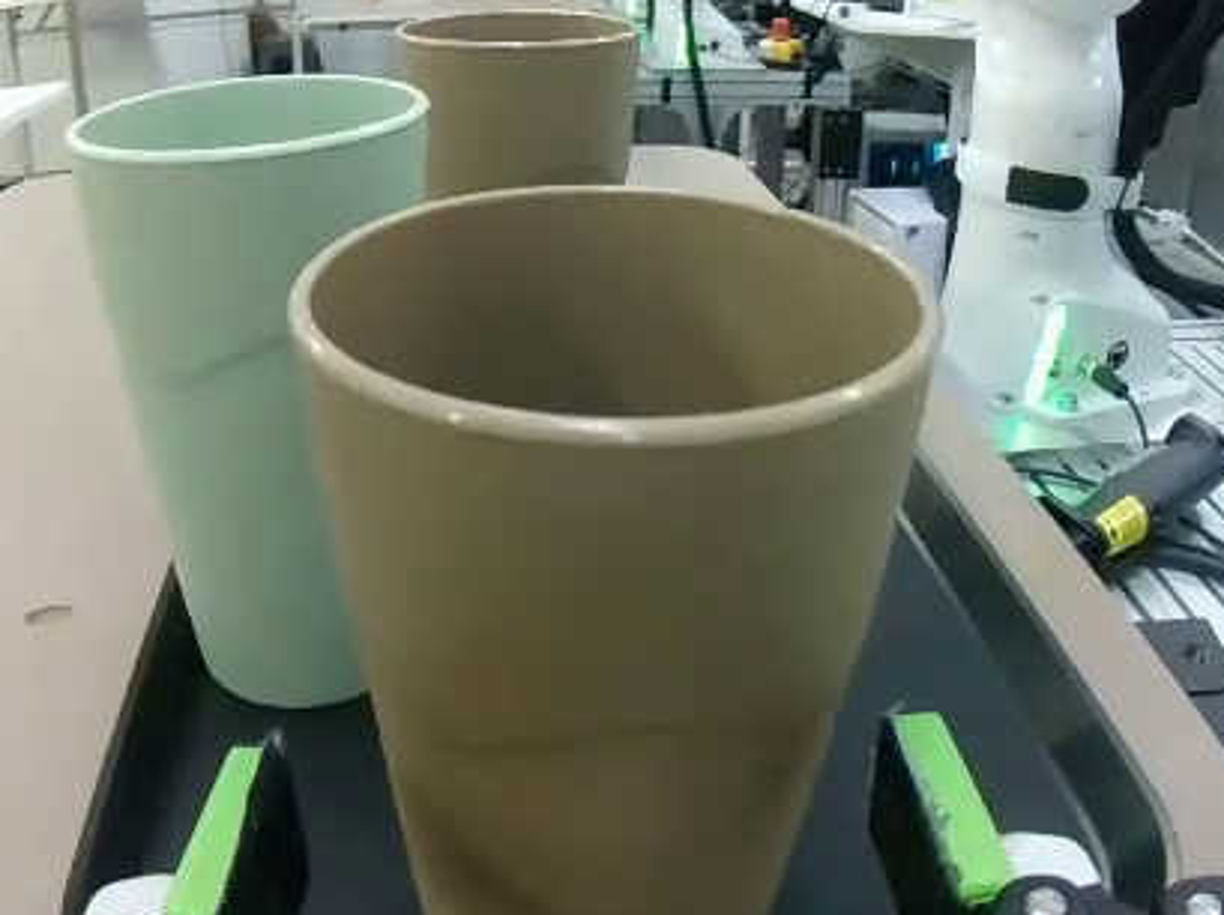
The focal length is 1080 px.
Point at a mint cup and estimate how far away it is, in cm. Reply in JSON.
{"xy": [249, 426], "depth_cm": 23.7}
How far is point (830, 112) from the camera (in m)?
2.121
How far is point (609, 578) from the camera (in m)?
0.115
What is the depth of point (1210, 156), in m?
3.423
